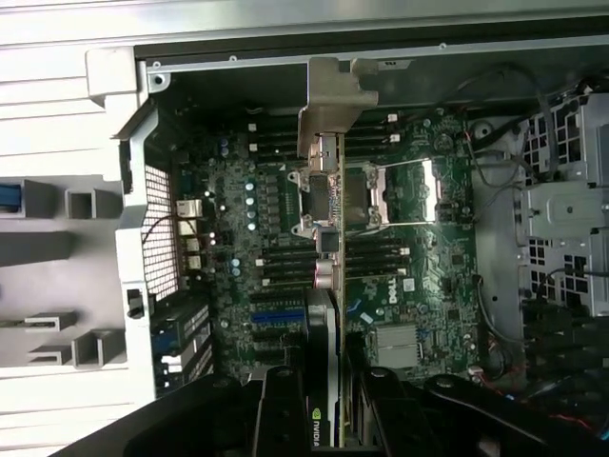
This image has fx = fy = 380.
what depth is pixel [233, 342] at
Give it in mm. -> 396
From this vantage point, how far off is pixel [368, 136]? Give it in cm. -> 39.0
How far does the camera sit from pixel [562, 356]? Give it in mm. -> 324
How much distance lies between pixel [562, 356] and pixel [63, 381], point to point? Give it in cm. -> 50.6
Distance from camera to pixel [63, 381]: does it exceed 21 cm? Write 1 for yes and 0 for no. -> 1
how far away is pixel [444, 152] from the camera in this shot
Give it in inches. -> 15.4
